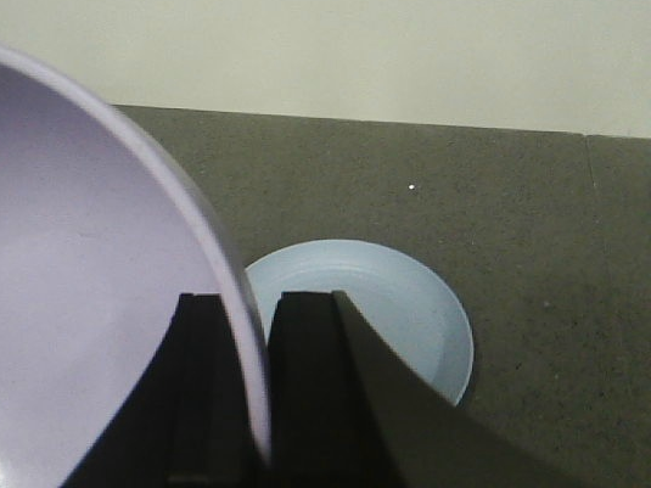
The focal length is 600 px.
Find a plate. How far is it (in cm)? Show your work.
Position in the image: (405, 302)
Edges: (252, 264), (472, 344)
Size in pixels = sqrt((472 - 252)^2 + (344 - 264)^2) = 234 px
True size ≈ 20.6 cm
Depth = focal length * true size / size in pixels = 600 * 20.6 / 234 = 52.8 cm
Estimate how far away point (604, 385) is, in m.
0.471
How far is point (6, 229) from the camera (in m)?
0.157
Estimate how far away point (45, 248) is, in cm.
15.7
